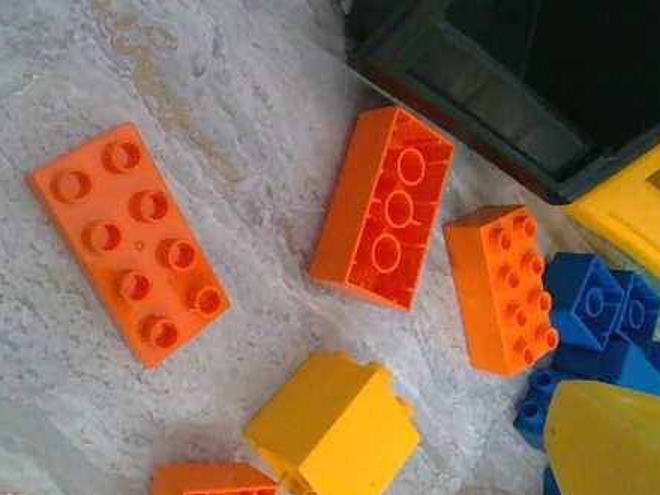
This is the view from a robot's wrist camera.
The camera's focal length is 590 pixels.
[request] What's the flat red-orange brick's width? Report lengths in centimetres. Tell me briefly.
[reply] Close to 3.1 centimeters.
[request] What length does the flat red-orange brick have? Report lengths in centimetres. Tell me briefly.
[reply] My estimate is 6.3 centimeters.
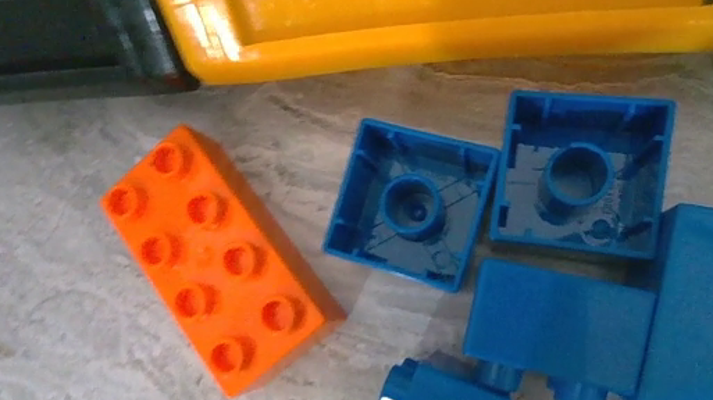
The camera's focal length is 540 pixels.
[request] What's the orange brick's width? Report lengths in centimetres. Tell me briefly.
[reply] Close to 3.4 centimeters.
